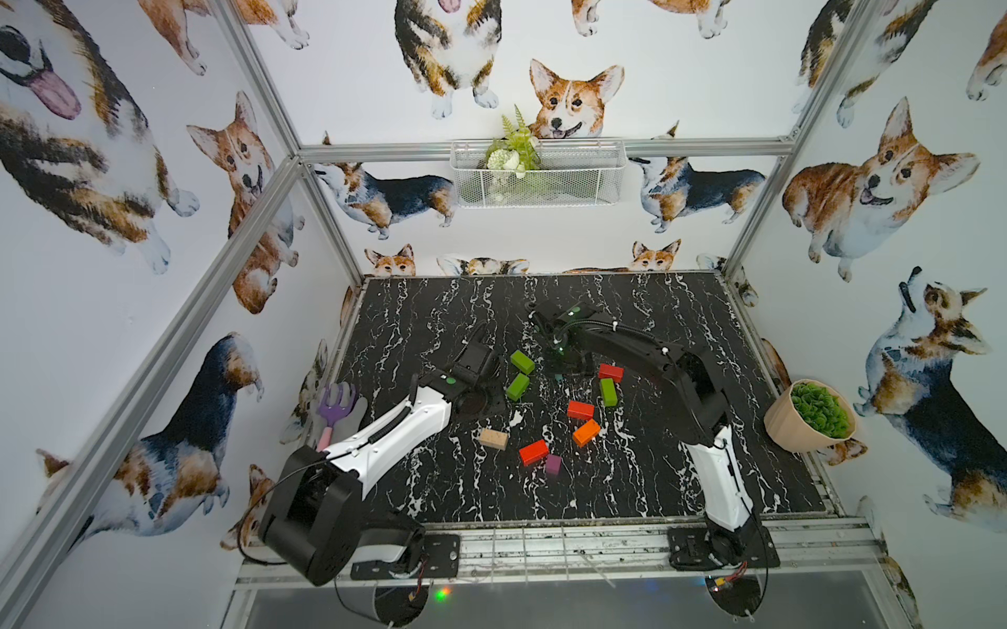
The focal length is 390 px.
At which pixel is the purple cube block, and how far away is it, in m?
(554, 462), 0.867 m
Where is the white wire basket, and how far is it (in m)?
(584, 174), 0.867 m
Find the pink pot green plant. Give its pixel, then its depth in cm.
(791, 416), 81.4 cm
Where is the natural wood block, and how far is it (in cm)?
(495, 439), 87.8 cm
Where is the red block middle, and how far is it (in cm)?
(578, 410), 92.6 cm
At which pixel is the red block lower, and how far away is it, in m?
(531, 454), 0.862 m
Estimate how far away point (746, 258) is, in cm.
120.1
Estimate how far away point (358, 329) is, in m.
1.120
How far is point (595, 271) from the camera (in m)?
1.286
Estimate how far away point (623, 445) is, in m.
0.895
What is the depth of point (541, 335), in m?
0.797
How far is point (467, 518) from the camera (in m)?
0.798
